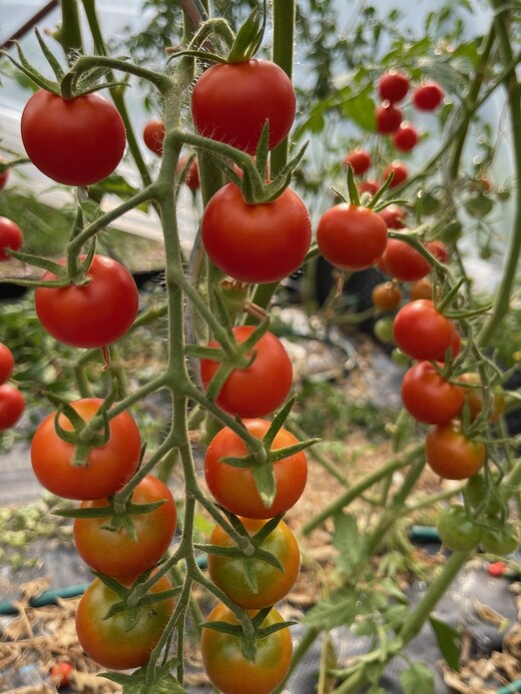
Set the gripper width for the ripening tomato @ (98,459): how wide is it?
3.1 centimeters
